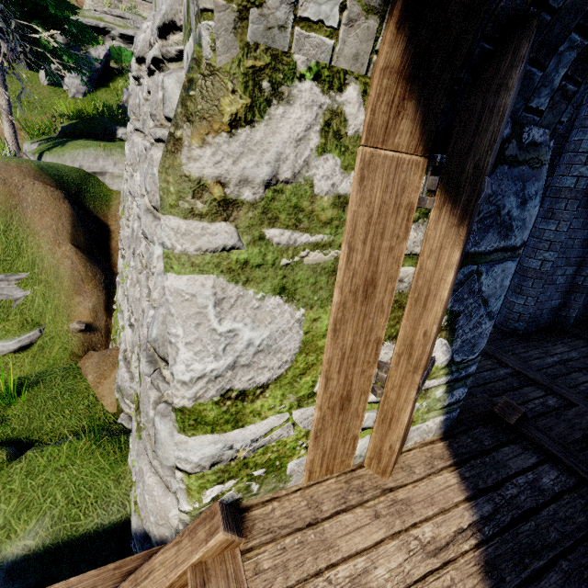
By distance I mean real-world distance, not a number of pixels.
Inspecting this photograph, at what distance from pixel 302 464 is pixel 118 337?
3988 mm

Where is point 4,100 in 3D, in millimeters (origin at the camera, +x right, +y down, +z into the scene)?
(-7067, -4715, 7168)

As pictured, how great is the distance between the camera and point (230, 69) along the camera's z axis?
1021mm

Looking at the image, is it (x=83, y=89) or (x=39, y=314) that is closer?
(x=39, y=314)

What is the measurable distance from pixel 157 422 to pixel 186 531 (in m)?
0.64

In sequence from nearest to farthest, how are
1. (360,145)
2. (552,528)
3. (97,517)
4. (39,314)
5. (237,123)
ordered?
(237,123) < (360,145) < (552,528) < (97,517) < (39,314)

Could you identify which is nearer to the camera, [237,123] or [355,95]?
[237,123]

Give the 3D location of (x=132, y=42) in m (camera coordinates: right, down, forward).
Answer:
(-10.69, -16.65, 19.48)

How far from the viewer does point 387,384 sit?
195cm

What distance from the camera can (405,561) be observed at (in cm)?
170

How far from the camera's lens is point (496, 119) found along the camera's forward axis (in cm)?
132

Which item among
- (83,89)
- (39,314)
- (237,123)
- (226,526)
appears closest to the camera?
(237,123)

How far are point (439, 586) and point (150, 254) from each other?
328 cm

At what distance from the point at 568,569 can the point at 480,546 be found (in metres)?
0.49

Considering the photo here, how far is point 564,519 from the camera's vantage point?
2029 mm

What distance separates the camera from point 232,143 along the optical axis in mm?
1100

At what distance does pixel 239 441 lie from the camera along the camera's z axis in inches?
66.4

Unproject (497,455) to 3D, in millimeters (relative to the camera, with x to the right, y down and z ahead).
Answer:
(1718, 1361, 2482)

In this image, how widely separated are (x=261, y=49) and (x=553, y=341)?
7604 mm

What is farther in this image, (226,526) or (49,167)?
(49,167)

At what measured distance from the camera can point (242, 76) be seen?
40.7 inches

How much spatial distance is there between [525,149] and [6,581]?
495 centimetres

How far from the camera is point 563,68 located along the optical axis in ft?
5.00
